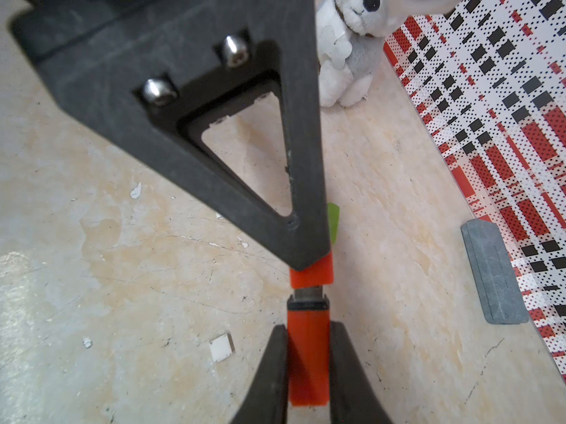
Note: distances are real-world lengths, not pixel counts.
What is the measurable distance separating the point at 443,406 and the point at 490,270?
21.0 centimetres

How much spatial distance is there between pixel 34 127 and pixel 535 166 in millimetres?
711

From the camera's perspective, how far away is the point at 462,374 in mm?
306

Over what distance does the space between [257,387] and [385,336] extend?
0.923ft

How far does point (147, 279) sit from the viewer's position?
0.232 metres

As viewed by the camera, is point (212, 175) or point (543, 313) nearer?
point (212, 175)

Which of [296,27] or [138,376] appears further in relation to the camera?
[138,376]

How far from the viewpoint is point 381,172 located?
0.399 metres

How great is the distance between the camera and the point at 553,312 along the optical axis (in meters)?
0.403

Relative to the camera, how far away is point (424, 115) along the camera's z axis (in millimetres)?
554

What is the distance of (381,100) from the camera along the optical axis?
48.0 centimetres

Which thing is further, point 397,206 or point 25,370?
point 397,206

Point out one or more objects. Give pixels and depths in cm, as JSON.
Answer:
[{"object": "orange cover", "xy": [311, 274], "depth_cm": 8.7}]

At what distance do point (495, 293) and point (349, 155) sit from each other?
307mm

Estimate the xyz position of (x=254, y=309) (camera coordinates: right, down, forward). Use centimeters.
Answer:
(-2.8, 9.5, 25.2)

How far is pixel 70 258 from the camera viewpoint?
0.723 ft

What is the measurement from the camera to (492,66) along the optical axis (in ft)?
1.362

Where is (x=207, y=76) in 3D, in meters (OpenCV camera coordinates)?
(-0.019, -0.032, 0.062)
